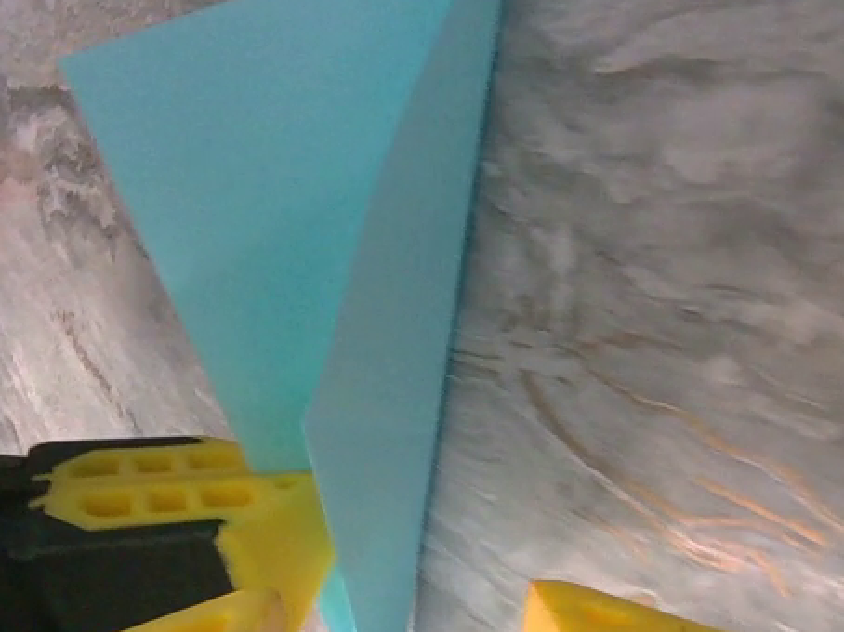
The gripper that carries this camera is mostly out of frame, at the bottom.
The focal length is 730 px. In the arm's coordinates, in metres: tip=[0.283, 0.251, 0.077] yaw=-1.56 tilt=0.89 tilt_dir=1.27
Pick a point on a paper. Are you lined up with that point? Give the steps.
Paper: at (285, 131)
Going straight down, the gripper lands at: (660, 490)
Gap right in the image ≈ -0.059 m
Gap up in the image ≈ 0.066 m
Image right, in the arm's axes = (cos(yaw), sin(yaw)) = (cos(-1.56), sin(-1.56)) = (0.011, -1.000)
Image up, in the arm's axes = (-sin(yaw), cos(yaw)) = (1.000, 0.011)
Move = gap right × image right + gap up × image up = -0.059 × (0.011, -1.000) + 0.066 × (1.000, 0.011) = (0.065, 0.060) m
Goal = tip + move = (0.283, 0.251) + (0.065, 0.060) = (0.348, 0.311) m
Length of the move = √(0.065² + 0.060²) = 0.088 m
Lined up (within 0.02 m)? 0.088 ≥ 0.02, so no
